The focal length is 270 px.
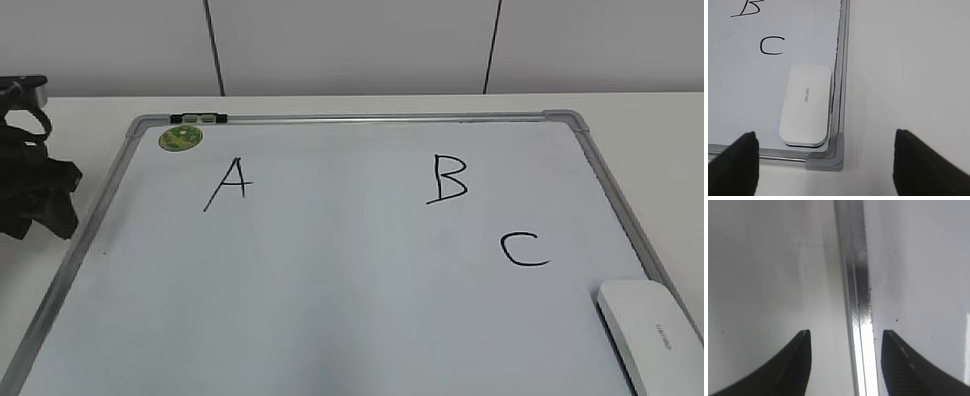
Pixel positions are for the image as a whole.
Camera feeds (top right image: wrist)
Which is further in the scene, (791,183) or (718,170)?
(791,183)

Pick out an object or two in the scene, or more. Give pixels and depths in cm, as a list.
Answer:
- eraser (806, 105): 35.9 cm
- white table (914, 71): 44.1 cm

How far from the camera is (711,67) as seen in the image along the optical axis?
41.8 centimetres

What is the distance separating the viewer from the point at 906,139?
110 millimetres

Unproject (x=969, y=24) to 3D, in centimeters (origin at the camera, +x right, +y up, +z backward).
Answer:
(24.6, 13.9, -51.5)

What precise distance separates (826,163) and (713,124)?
165 mm

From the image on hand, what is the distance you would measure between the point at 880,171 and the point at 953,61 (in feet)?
0.781

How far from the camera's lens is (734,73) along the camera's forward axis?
413 mm

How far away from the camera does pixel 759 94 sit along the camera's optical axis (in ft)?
1.285

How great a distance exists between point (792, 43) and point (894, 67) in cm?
17.7

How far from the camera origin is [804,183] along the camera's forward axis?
12.86 inches

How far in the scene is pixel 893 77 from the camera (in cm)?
43.1

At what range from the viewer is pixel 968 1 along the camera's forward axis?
0.558m

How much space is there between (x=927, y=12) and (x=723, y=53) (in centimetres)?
38.9

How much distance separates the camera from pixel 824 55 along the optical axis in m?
0.439

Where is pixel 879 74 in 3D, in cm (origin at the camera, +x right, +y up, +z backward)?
(6.6, 3.9, -43.4)

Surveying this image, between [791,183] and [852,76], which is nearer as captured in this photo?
[791,183]

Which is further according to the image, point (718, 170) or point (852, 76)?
point (852, 76)
